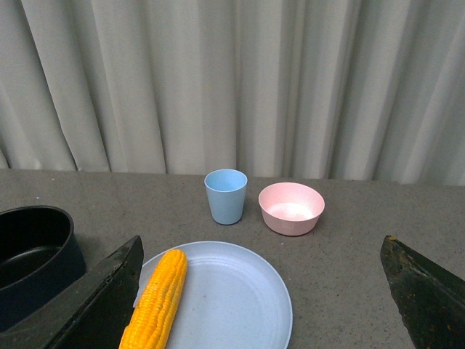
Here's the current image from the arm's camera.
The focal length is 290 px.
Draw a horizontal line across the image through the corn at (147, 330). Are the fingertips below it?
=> No.
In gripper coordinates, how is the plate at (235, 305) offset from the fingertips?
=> Left by 0.006 m / down by 0.272 m / forward by 0.173 m.
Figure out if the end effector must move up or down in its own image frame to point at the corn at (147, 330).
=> Down.
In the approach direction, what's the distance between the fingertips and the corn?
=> 0.107 m.
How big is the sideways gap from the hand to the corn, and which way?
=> Left by 0.099 m.
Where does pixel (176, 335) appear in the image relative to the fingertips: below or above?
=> Below.
